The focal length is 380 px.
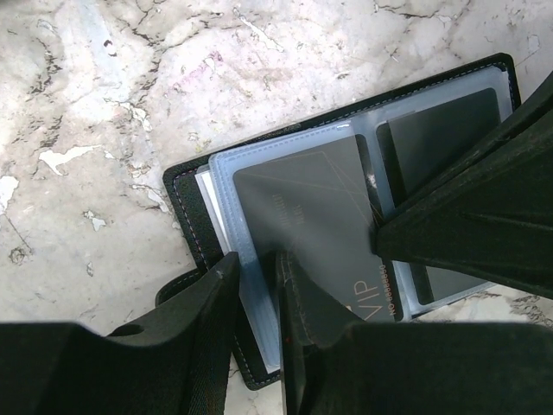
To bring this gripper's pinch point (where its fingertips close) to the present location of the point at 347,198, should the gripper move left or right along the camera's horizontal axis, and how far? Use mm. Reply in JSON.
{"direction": "right", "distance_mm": 37}

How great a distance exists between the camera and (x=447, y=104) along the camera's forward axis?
0.523 feet

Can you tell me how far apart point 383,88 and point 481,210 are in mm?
66

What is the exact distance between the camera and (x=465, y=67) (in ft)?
0.545

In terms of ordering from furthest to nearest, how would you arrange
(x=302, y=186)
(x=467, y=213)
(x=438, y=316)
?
(x=438, y=316) > (x=302, y=186) > (x=467, y=213)

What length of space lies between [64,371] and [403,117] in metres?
0.153

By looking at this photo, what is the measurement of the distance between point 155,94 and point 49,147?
0.140 feet

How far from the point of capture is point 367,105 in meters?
0.158

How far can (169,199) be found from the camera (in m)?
0.147

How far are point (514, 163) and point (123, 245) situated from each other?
139mm

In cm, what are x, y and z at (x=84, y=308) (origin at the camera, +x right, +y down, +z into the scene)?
(-7.5, 3.9, 14.5)

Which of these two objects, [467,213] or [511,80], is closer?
[467,213]

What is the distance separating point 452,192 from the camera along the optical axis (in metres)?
0.128

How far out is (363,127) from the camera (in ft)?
0.508

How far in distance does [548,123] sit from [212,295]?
4.21 inches

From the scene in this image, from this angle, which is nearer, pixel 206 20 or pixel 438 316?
pixel 206 20

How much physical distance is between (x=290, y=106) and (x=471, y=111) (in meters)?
0.079

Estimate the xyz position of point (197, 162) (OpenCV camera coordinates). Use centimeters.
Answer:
(-3.1, -1.7, 14.6)

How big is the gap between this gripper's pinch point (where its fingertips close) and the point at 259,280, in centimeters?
1.0

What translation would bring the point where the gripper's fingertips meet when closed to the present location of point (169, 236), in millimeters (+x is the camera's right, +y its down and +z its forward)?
(-35, -9, 0)

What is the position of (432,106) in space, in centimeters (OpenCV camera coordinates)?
(6.6, -4.3, 15.9)

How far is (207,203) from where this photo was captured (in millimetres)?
147

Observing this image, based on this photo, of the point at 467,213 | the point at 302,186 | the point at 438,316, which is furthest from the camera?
the point at 438,316

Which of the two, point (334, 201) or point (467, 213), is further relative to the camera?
point (334, 201)

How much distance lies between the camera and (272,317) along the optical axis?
0.513 feet

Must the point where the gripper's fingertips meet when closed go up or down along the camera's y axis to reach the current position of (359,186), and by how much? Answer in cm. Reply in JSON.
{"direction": "up", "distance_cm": 2.9}

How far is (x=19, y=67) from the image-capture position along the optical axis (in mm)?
129
